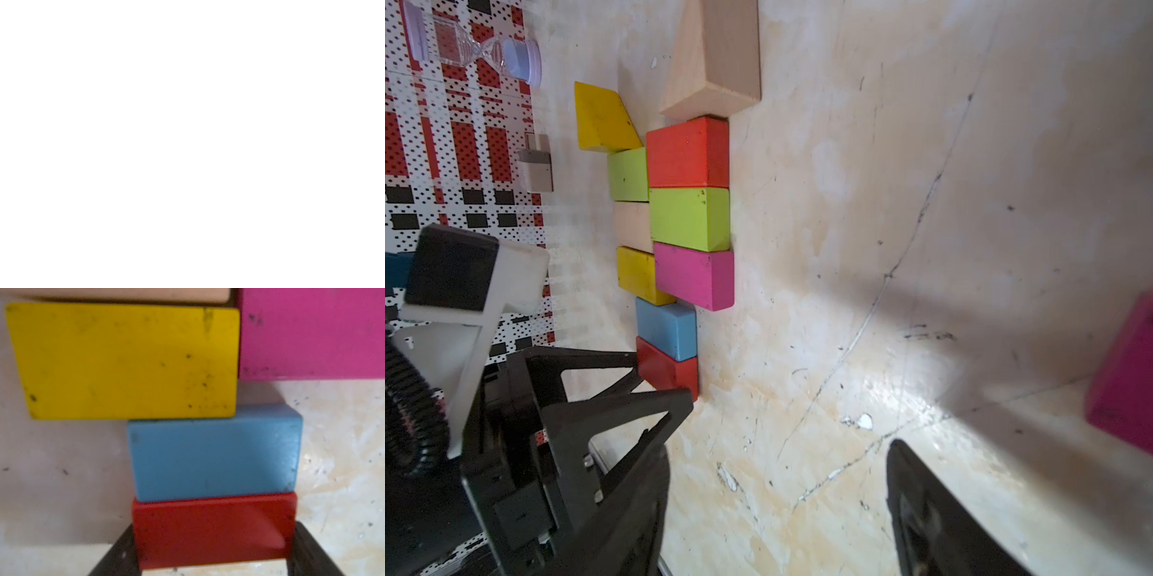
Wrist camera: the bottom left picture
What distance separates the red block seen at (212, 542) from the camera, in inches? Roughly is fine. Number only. 3
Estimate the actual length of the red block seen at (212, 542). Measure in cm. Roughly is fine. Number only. 6
